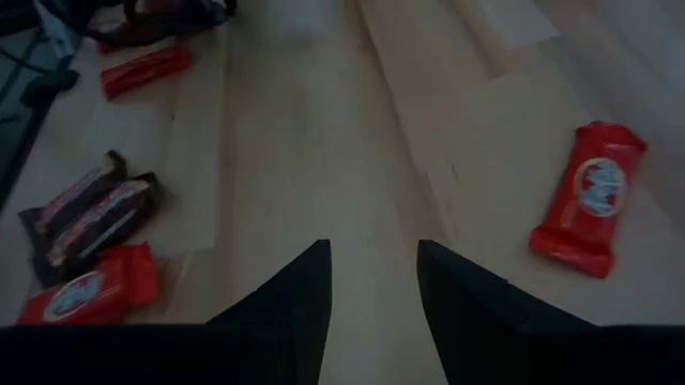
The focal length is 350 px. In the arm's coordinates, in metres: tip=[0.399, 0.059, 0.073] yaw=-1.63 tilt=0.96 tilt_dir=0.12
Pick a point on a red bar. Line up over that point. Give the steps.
Red bar: pixel (589, 198)
Going straight down, the gripper lands at: (406, 318)
Gap right in the picture ≈ 0.099 m
Gap up in the picture ≈ 0.053 m
Picture right, in the arm's axes = (cos(yaw), sin(yaw)) = (cos(-1.63), sin(-1.63)) = (-0.059, -0.998)
Picture up, in the arm's axes = (-sin(yaw), cos(yaw)) = (0.998, -0.059)
Move = gap right × picture right + gap up × picture up = 0.099 × (-0.059, -0.998) + 0.053 × (0.998, -0.059) = (0.047, -0.102) m
Goal = tip + move = (0.399, 0.059) + (0.047, -0.102) = (0.446, -0.043) m
Length of the move = √(0.047² + (-0.102)²) = 0.112 m
Lined up already (within 0.02 m)? 0.112 ≥ 0.02, so no
